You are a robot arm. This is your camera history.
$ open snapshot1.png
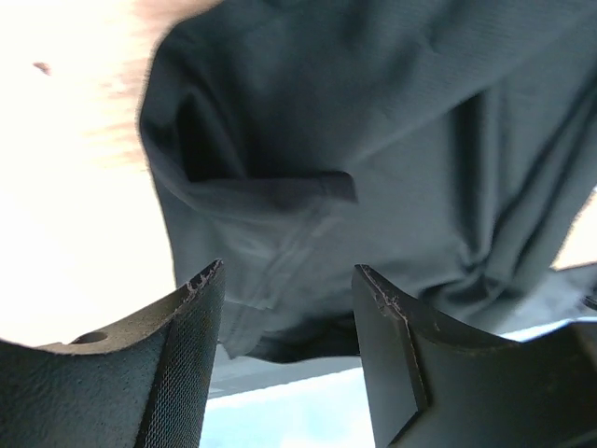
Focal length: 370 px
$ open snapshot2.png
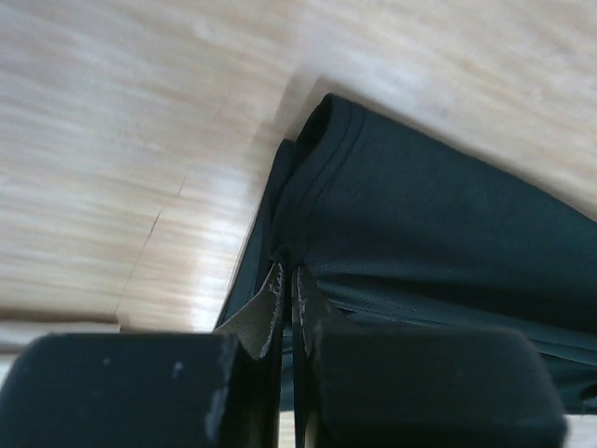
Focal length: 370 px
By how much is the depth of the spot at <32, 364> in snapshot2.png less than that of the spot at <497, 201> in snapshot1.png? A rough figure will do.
7 inches

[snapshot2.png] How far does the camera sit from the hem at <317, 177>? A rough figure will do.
7 inches

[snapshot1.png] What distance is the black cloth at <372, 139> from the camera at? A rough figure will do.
6 inches

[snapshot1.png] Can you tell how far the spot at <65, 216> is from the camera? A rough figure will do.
7 inches

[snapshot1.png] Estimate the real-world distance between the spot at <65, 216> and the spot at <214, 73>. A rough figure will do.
4 inches

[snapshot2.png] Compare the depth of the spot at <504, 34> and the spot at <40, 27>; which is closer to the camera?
the spot at <40, 27>

